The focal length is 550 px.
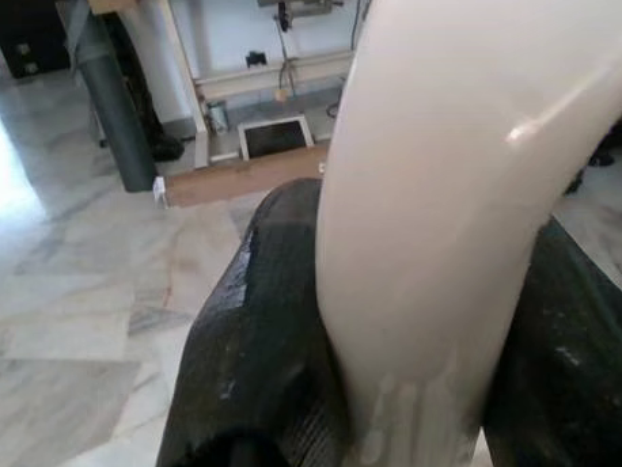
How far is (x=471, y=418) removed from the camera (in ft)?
0.23

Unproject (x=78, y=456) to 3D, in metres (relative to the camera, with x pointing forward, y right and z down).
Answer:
(1.035, -0.425, 0.408)

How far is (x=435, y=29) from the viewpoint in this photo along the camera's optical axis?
72mm

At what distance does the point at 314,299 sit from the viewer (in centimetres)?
6.6

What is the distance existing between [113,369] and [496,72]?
1256 millimetres

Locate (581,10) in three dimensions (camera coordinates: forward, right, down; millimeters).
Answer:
(65, 33, -27)

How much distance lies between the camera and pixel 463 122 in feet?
0.24

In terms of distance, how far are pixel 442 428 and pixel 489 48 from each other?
1.90 inches

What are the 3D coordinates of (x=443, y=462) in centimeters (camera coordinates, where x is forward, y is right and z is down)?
(7.3, 1.8, 3.0)

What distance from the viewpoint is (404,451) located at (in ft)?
0.23

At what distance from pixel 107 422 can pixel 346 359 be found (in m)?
1.15

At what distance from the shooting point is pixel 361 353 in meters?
0.06

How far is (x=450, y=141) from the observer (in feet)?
0.24

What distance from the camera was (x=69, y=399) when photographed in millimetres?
1152

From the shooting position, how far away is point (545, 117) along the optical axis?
7.2 centimetres
